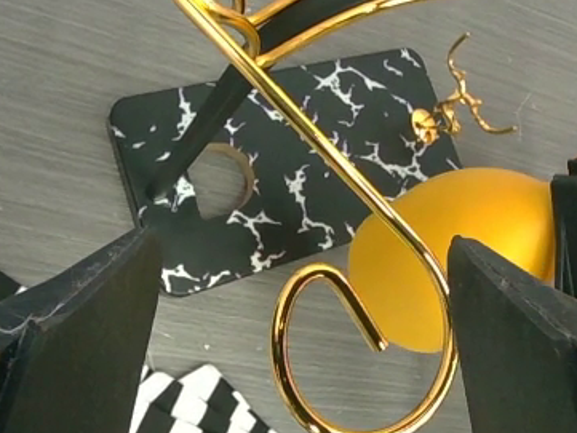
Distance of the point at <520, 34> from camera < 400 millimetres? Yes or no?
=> no
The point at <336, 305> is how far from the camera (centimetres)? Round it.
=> 47 centimetres
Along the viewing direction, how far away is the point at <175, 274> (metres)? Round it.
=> 0.41 metres
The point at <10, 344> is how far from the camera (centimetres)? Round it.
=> 8 centimetres
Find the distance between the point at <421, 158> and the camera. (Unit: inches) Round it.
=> 20 inches
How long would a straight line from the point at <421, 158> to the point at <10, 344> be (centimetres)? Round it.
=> 44 centimetres
